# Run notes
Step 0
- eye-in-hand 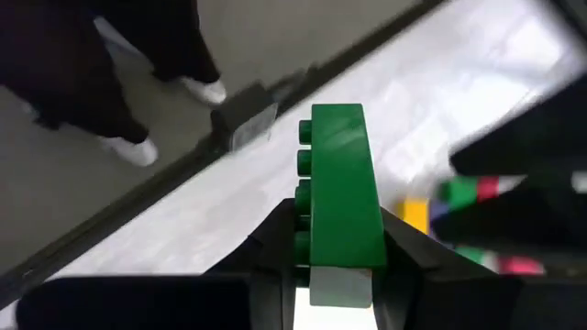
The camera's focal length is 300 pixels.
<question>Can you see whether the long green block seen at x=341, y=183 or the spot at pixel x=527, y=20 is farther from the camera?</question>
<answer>The spot at pixel x=527, y=20.</answer>
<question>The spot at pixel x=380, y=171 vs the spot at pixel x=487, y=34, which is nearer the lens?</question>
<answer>The spot at pixel x=380, y=171.</answer>
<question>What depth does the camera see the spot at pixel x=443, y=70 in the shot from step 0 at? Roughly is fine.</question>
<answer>33 centimeters.</answer>
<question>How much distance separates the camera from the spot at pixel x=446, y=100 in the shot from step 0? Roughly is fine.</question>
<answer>33 centimeters.</answer>
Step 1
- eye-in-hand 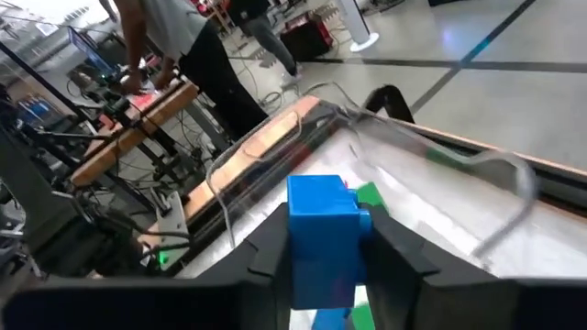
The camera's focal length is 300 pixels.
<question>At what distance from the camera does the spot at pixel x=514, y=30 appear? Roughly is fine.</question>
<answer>197 centimeters.</answer>
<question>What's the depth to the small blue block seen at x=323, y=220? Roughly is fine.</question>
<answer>8 centimeters.</answer>
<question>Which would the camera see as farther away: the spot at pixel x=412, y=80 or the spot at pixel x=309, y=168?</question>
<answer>The spot at pixel x=412, y=80.</answer>
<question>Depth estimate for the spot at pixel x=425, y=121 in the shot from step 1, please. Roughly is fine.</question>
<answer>178 centimeters.</answer>
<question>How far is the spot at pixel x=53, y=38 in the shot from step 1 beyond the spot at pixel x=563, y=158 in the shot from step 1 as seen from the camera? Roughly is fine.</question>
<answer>155 centimeters.</answer>
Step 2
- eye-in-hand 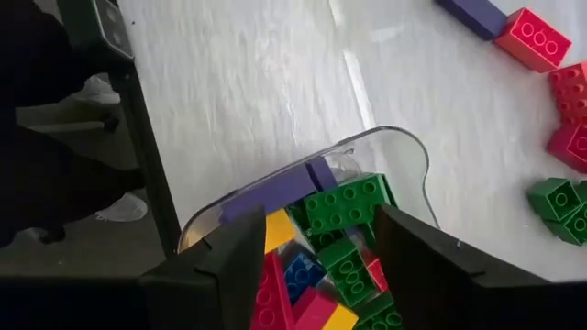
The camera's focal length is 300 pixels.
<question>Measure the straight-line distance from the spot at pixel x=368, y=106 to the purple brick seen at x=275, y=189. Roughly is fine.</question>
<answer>13 centimeters.</answer>
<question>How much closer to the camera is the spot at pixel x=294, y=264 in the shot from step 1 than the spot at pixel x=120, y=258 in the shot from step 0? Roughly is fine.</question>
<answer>15 centimeters.</answer>
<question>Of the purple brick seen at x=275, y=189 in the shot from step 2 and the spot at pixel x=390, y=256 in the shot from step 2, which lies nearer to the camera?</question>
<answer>The spot at pixel x=390, y=256 in the shot from step 2.</answer>
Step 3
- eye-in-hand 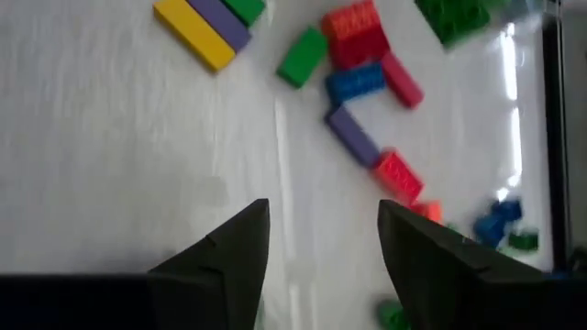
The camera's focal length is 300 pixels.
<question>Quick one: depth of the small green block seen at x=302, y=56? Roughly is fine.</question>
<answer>31 centimeters.</answer>
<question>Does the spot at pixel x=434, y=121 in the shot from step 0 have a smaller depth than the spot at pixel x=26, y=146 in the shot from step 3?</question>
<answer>No.</answer>
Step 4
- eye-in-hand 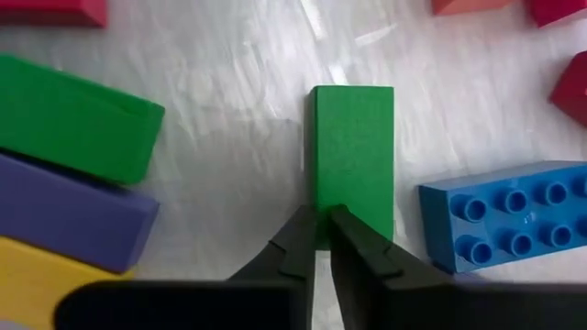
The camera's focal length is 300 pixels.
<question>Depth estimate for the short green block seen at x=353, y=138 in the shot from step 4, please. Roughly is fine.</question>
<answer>11 centimeters.</answer>
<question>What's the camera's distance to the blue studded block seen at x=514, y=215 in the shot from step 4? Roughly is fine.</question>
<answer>12 centimeters.</answer>
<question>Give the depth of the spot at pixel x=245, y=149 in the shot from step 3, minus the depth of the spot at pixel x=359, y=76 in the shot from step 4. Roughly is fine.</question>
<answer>18 centimeters.</answer>
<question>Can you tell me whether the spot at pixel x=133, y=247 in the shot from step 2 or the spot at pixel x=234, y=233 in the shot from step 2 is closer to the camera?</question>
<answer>The spot at pixel x=234, y=233 in the shot from step 2.</answer>
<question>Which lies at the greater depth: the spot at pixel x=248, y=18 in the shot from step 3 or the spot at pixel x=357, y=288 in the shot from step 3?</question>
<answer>The spot at pixel x=357, y=288 in the shot from step 3.</answer>
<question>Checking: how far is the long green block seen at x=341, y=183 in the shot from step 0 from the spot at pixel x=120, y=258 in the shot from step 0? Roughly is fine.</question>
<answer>22 centimeters.</answer>
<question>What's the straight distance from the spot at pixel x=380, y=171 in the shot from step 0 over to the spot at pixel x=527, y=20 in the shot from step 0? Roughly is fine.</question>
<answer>30 centimeters.</answer>
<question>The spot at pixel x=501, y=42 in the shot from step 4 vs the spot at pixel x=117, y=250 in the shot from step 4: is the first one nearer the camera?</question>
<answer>No.</answer>
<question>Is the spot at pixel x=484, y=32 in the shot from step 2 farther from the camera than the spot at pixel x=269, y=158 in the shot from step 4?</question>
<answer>Yes.</answer>
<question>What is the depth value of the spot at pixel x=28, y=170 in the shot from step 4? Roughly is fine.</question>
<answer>10 centimeters.</answer>
